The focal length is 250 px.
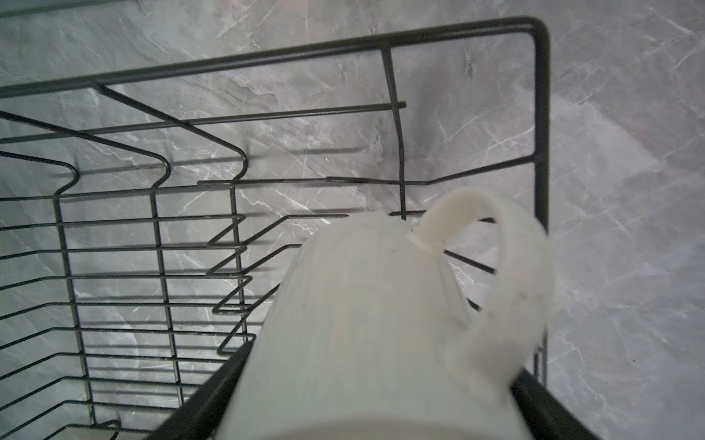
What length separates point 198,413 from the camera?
63 millimetres

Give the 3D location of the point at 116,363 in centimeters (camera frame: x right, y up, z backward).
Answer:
(-26.9, -15.2, -26.8)

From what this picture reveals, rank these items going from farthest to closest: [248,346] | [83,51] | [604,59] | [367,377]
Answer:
[83,51] → [604,59] → [248,346] → [367,377]

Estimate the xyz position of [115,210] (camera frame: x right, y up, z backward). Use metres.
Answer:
(-0.251, 0.003, -0.248)

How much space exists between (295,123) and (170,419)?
202 mm

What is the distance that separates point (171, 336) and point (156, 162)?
0.547 ft

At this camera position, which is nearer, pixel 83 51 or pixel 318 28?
pixel 318 28

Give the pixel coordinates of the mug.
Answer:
[362,323]

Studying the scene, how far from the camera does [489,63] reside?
201mm

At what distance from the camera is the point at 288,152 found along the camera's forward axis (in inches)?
8.74

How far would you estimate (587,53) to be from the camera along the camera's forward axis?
19.3cm

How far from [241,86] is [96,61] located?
5.97 inches

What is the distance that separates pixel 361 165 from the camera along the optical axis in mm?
216

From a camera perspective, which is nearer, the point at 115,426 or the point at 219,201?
the point at 219,201

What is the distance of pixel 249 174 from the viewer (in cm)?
22.7

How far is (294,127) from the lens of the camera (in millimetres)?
219

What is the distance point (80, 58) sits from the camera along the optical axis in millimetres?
239

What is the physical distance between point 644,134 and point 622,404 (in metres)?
0.22
